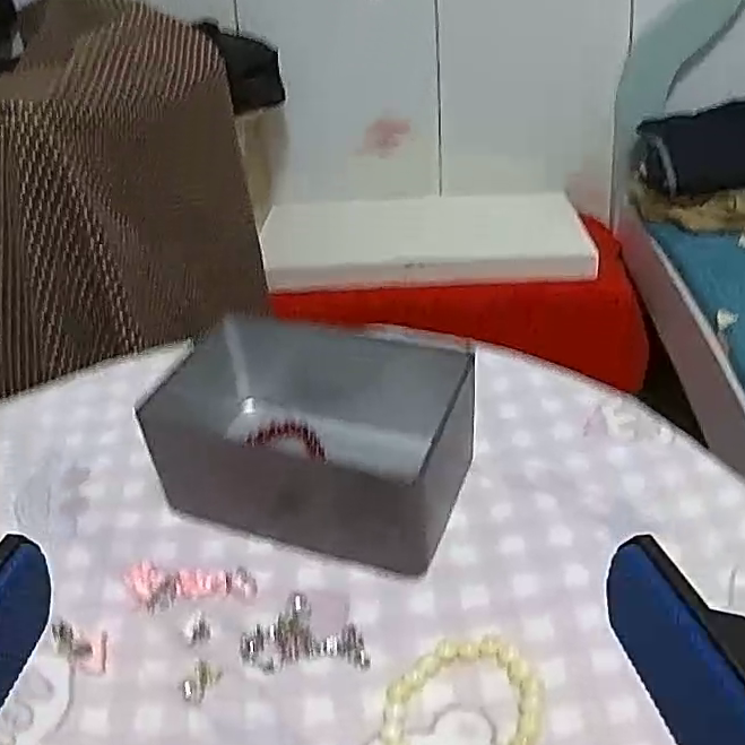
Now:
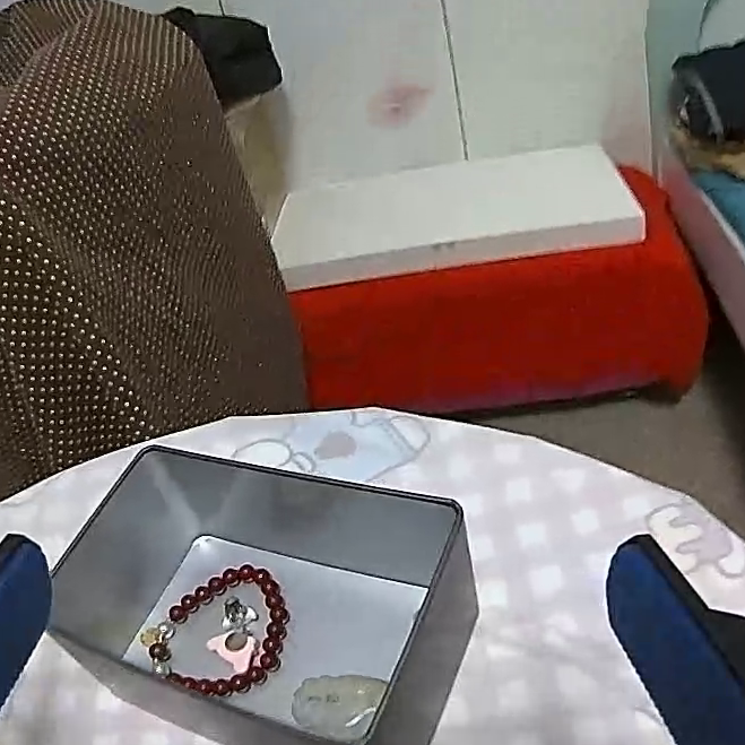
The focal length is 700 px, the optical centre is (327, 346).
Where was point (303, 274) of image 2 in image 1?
[283, 275]
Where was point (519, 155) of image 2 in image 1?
[489, 194]
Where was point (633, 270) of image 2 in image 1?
[582, 301]
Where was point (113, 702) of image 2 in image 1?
[174, 518]
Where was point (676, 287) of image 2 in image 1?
[620, 318]
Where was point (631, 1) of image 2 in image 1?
[607, 66]
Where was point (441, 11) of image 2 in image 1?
[435, 56]
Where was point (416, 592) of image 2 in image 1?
[425, 443]
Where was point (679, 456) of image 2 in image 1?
hidden
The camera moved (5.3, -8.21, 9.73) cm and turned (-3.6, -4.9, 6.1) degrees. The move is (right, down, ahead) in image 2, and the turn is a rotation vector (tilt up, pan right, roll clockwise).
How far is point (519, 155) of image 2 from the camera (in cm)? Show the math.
In image 1: (489, 194)
Lens distortion: too large to triangulate
Depth ≈ 127.4 cm
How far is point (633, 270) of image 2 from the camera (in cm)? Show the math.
In image 1: (582, 301)
Lens distortion: too large to triangulate
Depth ≈ 103.2 cm
